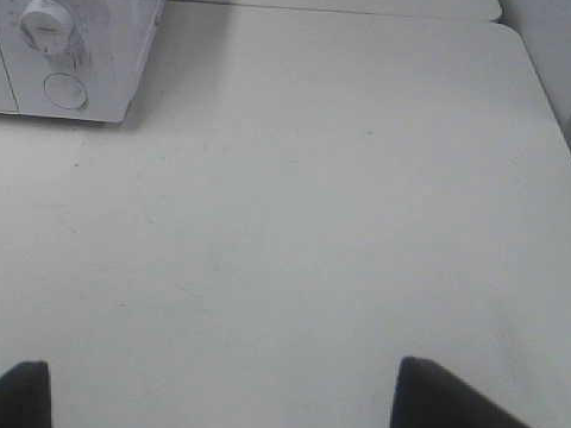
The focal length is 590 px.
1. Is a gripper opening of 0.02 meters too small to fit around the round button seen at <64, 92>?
Yes
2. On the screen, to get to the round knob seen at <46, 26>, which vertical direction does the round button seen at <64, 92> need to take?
Up
